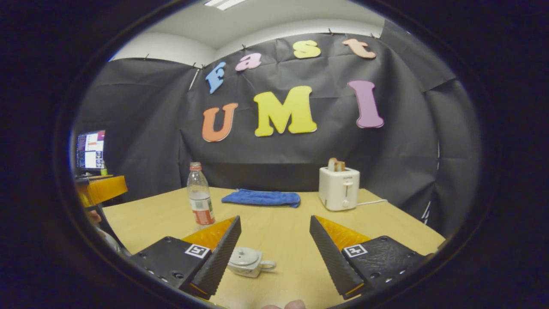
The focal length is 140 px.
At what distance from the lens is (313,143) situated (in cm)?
66.3

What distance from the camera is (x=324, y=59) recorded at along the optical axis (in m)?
0.626

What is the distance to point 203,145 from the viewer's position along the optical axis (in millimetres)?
893

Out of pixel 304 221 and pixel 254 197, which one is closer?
pixel 304 221

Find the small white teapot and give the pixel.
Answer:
[248, 262]

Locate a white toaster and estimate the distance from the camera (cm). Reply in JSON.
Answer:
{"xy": [339, 188], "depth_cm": 42.5}

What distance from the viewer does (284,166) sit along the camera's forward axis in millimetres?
717

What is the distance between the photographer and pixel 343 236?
0.284 ft

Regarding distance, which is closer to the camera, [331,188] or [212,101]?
[331,188]

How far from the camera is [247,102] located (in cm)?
81.4

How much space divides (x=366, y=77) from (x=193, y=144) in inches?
50.36

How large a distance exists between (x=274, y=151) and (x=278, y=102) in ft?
1.085

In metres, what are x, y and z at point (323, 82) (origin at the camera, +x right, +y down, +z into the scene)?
(0.271, -0.494, 0.633)

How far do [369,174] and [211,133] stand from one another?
1.044m

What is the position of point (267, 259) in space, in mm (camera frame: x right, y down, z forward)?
(-17, 244, 214)

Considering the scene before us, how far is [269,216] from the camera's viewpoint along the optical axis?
440 mm

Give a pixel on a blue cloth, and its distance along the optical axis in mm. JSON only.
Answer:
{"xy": [261, 198], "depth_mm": 584}

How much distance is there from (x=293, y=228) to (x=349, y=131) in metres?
0.543

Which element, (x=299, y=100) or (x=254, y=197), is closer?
(x=254, y=197)

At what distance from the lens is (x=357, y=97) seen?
538mm
